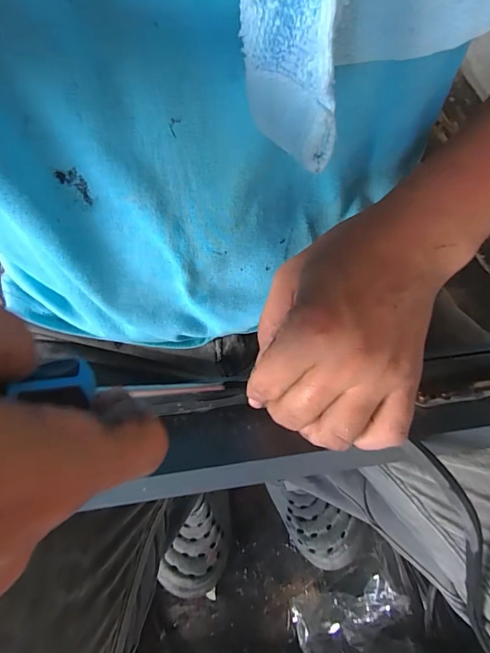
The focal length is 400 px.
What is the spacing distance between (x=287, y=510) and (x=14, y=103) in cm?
53.8

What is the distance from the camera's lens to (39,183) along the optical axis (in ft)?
0.568

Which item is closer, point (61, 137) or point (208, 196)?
point (61, 137)

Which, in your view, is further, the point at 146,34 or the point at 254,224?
the point at 254,224

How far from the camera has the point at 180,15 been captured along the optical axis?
0.141 m

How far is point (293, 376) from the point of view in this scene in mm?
195

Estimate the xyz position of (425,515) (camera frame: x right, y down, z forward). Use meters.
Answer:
(0.130, 0.134, 0.289)

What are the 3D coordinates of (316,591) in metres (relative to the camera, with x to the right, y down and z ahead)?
(0.099, 0.364, 0.569)

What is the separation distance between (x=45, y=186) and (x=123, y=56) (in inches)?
2.52

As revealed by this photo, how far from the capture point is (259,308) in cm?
26.0

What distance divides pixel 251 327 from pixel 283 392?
72 mm

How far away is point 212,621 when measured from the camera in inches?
22.65

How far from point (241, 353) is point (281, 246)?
0.277 feet

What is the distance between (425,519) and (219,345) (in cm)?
19.5

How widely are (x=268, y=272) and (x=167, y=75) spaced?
0.406 ft

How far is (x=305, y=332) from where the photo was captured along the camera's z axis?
0.596ft

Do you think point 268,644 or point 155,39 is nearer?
point 155,39

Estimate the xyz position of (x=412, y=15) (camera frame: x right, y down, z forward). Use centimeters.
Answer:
(5.8, -10.8, 13.1)

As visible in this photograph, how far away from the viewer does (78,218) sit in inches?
7.61

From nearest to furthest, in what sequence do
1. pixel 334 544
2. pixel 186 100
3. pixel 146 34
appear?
pixel 146 34, pixel 186 100, pixel 334 544

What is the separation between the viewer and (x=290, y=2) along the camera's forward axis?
11.7cm

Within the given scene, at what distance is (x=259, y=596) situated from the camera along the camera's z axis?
0.579 m

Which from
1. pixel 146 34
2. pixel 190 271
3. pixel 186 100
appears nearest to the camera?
pixel 146 34
